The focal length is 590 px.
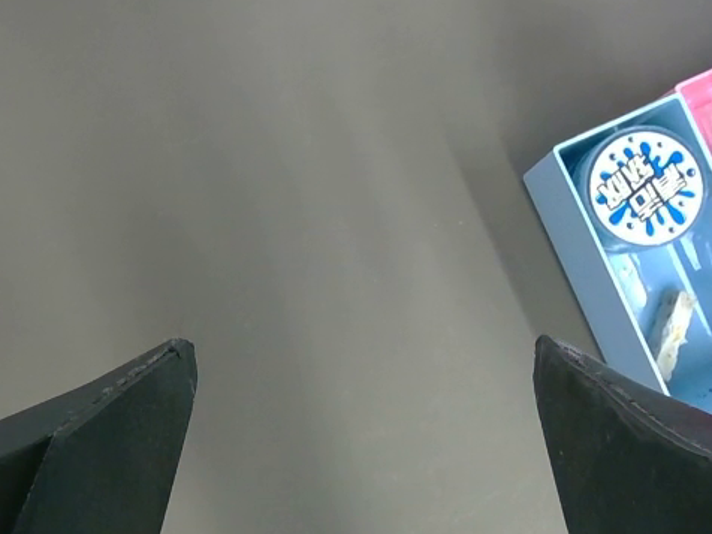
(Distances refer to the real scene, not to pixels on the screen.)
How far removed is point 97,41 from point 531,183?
0.288m

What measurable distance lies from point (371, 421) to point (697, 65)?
31.5 cm

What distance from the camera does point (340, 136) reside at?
0.373 m

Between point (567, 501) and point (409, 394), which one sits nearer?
point (567, 501)

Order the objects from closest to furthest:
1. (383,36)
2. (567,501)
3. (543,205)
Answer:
1. (567,501)
2. (543,205)
3. (383,36)

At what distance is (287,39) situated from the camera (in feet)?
1.235

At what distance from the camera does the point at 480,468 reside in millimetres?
360

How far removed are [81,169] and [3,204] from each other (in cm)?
5.3

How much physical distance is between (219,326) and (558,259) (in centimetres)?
21.8

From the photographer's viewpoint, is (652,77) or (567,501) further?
(652,77)

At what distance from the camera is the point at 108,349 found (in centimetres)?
36.0

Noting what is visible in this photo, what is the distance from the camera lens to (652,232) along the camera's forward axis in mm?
298

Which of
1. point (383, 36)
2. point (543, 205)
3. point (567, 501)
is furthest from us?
point (383, 36)

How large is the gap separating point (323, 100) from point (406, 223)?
94mm

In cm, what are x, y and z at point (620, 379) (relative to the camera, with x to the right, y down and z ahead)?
(5.0, 2.1, 11.0)

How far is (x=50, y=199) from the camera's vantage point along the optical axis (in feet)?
1.198

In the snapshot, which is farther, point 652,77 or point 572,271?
point 652,77

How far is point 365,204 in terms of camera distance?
14.58 inches

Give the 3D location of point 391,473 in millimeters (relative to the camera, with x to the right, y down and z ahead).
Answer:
(22, 128, 359)

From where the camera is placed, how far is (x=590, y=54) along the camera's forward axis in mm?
381

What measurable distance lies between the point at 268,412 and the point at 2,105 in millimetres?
256

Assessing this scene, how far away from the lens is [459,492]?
14.13 inches

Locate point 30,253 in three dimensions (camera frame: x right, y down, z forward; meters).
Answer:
(-0.203, -0.008, 0.362)
